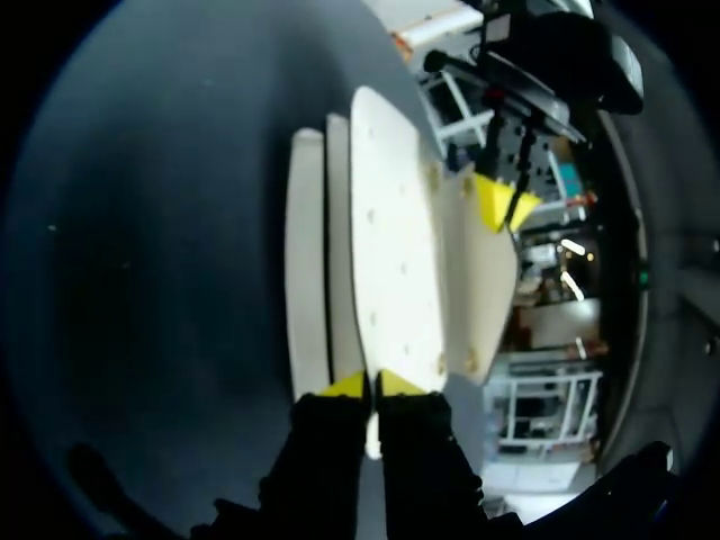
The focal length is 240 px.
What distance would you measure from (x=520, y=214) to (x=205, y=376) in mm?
219

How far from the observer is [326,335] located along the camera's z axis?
13.5 centimetres

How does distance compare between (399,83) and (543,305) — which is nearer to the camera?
(399,83)

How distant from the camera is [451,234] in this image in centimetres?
19.1

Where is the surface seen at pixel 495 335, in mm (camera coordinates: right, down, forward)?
(88, 40, 152)

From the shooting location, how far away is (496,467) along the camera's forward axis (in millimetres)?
2620

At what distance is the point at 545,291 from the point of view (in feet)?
10.98

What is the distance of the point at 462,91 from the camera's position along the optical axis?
8.449ft

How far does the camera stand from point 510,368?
8.675ft

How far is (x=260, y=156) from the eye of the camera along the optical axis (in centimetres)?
13.0

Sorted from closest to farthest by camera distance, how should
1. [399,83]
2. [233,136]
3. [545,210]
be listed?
[233,136] → [399,83] → [545,210]

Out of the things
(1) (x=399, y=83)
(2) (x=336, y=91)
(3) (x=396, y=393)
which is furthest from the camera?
(1) (x=399, y=83)

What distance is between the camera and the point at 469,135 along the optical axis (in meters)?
2.49

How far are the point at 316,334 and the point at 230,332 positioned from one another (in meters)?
0.05

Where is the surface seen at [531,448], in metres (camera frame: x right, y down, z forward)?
(2.534, 2.666, 2.451)

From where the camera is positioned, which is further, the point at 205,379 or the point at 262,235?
the point at 262,235

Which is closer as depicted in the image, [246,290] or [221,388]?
[221,388]

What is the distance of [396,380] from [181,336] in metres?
0.10

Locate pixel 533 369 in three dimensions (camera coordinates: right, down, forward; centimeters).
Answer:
(210.6, 116.0, 244.2)

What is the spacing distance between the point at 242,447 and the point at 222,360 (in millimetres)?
52

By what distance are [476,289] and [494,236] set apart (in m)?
0.04

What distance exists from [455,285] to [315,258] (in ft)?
0.37

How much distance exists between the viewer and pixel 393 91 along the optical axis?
317 millimetres
